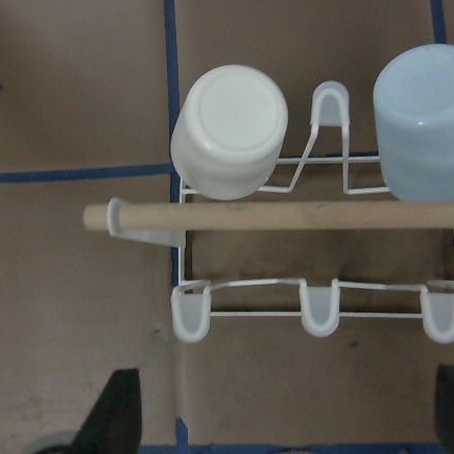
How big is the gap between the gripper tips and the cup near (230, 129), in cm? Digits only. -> 14.6
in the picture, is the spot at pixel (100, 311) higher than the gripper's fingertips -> yes
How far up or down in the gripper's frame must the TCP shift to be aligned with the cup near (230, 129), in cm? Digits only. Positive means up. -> 8.6
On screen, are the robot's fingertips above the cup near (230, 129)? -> no
